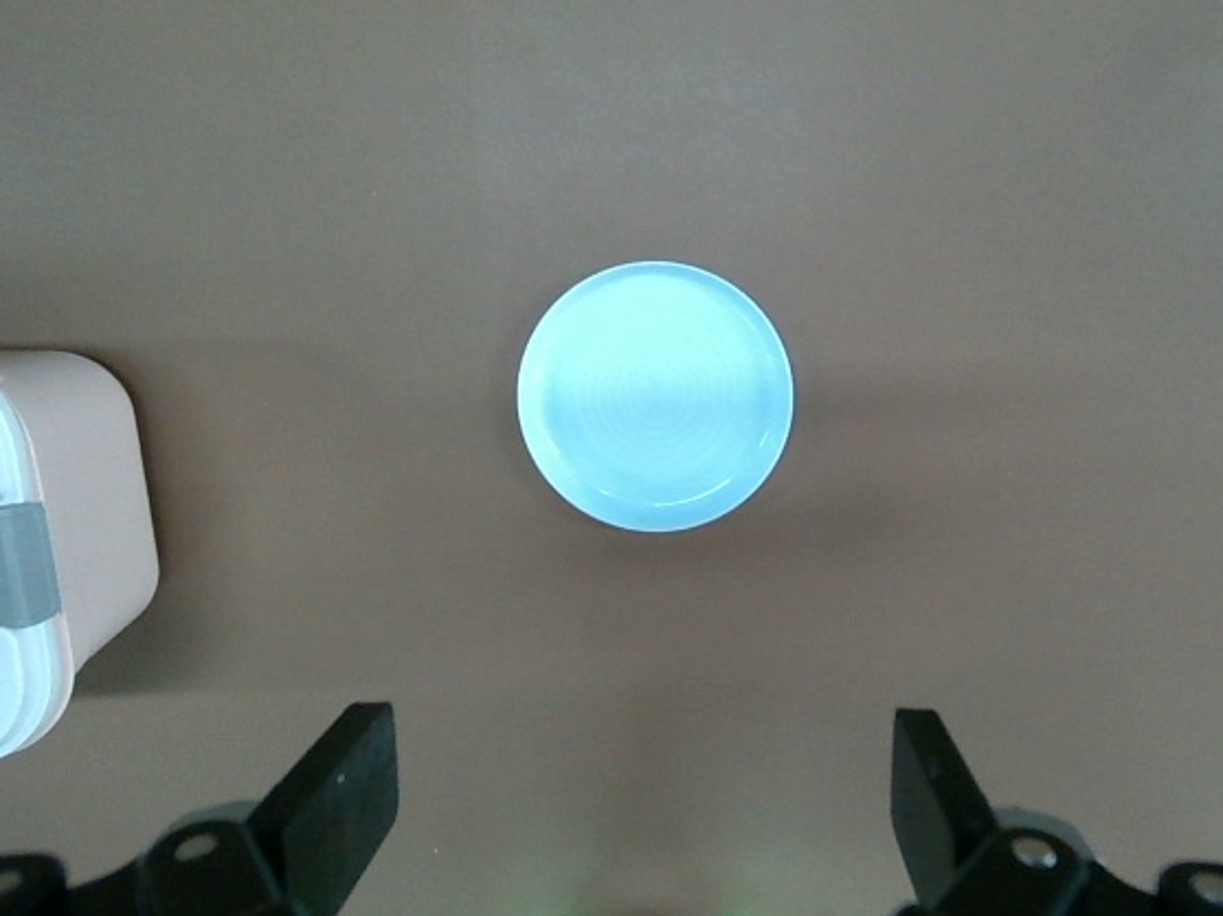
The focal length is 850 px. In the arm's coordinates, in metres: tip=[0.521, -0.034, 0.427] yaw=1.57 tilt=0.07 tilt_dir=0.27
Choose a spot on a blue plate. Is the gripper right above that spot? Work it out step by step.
Blue plate: at (657, 400)
Spot straight below the gripper: (673, 391)
Error right in the picture ≈ -0.012 m
Error up in the picture ≈ -0.007 m
Picture right, in the arm's axes = (cos(yaw), sin(yaw)) = (cos(1.57), sin(1.57)) = (0.001, 1.000)
Picture up, in the arm's axes = (-sin(yaw), cos(yaw)) = (-1.000, 0.001)
Move = error right × picture right + error up × picture up = -0.012 × (0.001, 1.000) + (-0.007) × (-1.000, 0.001) = (0.007, -0.012) m
Goal = tip + move = (0.521, -0.034) + (0.007, -0.012) = (0.528, -0.046) m
Distance to move = √(0.007² + (-0.012)²) = 0.014 m
Lined up (within 0.02 m)? 0.014 < 0.02, so yes
